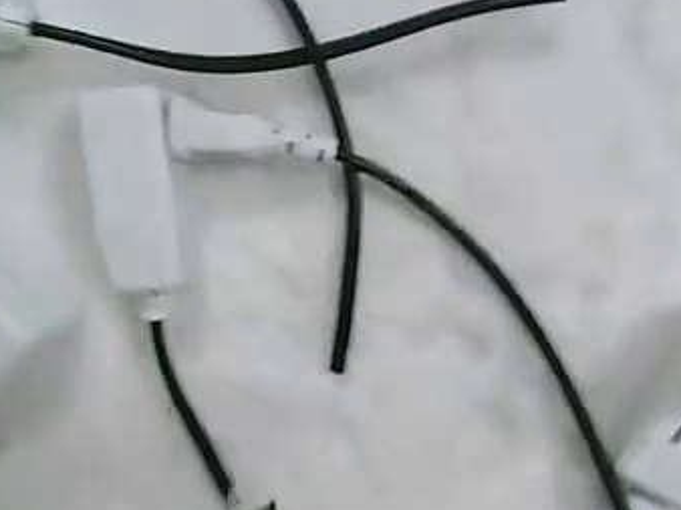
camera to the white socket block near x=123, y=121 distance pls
The depth is 24.3 centimetres.
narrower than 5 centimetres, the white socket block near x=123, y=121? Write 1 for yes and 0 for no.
1
